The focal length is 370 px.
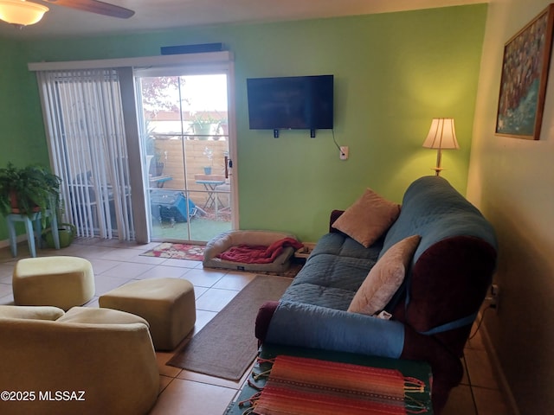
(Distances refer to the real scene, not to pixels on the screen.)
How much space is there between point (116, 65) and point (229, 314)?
308 cm

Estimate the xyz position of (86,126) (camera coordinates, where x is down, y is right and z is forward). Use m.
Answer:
(-0.98, -2.32, 4.47)

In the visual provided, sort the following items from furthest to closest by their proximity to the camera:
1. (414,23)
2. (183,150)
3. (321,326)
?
(183,150) → (414,23) → (321,326)

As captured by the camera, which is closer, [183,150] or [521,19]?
[521,19]

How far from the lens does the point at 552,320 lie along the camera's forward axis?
146 cm

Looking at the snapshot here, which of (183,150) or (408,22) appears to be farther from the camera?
(183,150)

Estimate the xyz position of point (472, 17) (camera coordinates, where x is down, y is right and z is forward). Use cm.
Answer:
(-166, 171, 321)

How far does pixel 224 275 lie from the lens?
3.61 m

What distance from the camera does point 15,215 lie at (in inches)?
157

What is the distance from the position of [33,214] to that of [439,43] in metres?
4.43

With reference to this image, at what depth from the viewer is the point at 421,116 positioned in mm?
3492

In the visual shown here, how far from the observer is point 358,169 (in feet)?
12.3

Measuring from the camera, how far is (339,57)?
3574 mm

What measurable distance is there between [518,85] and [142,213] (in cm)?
394

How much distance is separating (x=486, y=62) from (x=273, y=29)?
6.46 ft

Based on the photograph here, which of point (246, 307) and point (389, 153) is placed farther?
point (389, 153)

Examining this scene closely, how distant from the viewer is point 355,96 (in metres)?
3.62

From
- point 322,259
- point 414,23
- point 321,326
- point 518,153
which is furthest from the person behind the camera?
point 414,23

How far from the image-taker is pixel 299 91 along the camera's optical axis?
3.65 meters

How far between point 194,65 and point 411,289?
11.2 feet

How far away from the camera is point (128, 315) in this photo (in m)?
2.11

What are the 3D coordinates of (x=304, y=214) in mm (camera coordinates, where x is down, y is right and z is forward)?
(80, 298, 4020)

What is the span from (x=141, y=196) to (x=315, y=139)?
7.23 feet
